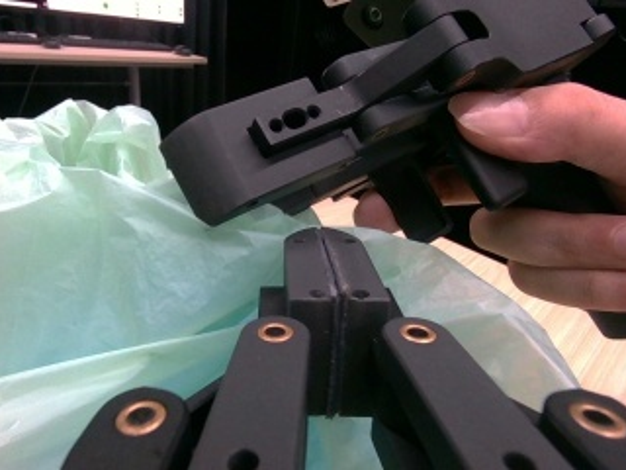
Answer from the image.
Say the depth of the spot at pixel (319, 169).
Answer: approximately 3.8 inches
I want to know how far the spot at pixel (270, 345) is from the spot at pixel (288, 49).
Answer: approximately 67.3 inches
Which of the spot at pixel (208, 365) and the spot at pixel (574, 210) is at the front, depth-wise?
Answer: the spot at pixel (208, 365)
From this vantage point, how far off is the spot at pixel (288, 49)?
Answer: approximately 63.5 inches
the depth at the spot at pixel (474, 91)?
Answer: approximately 4.6 inches
